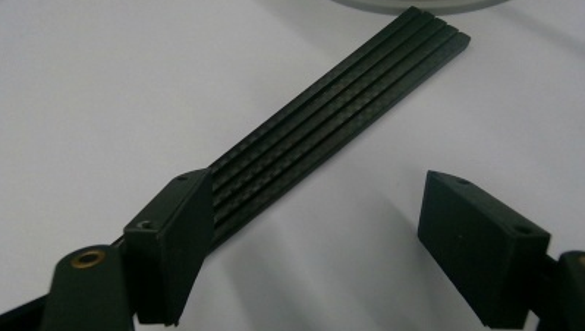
Q1. Tell which is farther away: the point at (13, 9) or the strip at pixel (327, 125).
A1. the point at (13, 9)

Q2. Tell which is farther away: the point at (203, 257) or the point at (8, 205).
A2. the point at (8, 205)

Q3. Tell which is farther away: the point at (207, 191) or the point at (191, 28).
A3. the point at (191, 28)

Q4. Give the depth of the point at (273, 97) relative to the camera.
A4. 14.1 cm

